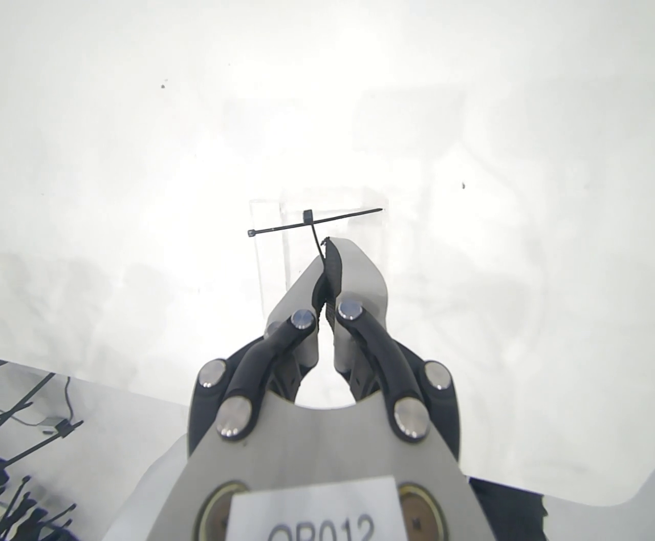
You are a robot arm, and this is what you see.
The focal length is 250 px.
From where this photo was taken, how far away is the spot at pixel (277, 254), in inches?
The depth is 8.2 inches.
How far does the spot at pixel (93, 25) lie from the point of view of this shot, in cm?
Depth: 17.7 centimetres.
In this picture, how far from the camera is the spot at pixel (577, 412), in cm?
19.2 centimetres.
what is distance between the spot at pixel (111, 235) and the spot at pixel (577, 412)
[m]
0.470 metres or so.
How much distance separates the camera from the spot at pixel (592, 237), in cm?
Roughly 15.4 centimetres from the viewpoint.
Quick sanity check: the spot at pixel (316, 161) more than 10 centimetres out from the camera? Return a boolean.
True
